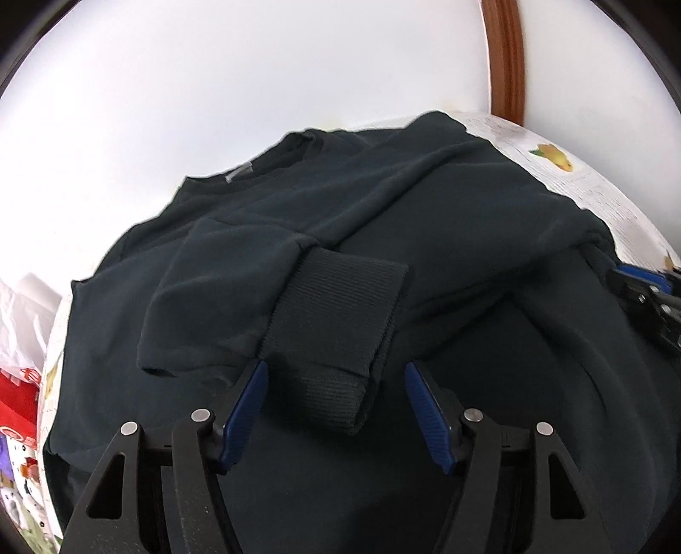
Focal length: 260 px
camera to the dark sweatshirt near column 382, row 204 distance pls
Measure in centimetres. Tell me briefly.
Looks like 17.3 cm.
If I'm looking through this camera, how far away is the surface at column 510, row 229 in centimetres? Tell me briefly.
Estimated at 13.3 cm.
What's the camera's distance to the surface at column 265, row 288 in centimetres? Tell me briefly.
About 12.9 cm from the camera.
The dark sweatshirt near column 382, row 204 and the ribbed cuff near column 336, row 324: distance in centimetres? Tell me briefly.
Just about 9.8 cm.
Check whether the distance from the camera to the ribbed cuff near column 336, row 324 is below 20 cm. Answer yes or no.
yes
Compute the depth of the surface at column 307, row 419 in camera coordinates. Measure in centimetres. Tell me briefly.
Around 11.0 cm.
How far do you reckon the surface at column 489, row 355 is from the surface at column 265, row 288 in centimetres? Tell me briefly.
Roughly 11.7 cm.
Work out how far the surface at column 259, row 241 is from the surface at column 325, row 224. Measure in centimetres. Tell me briefly.
I get 4.6 cm.
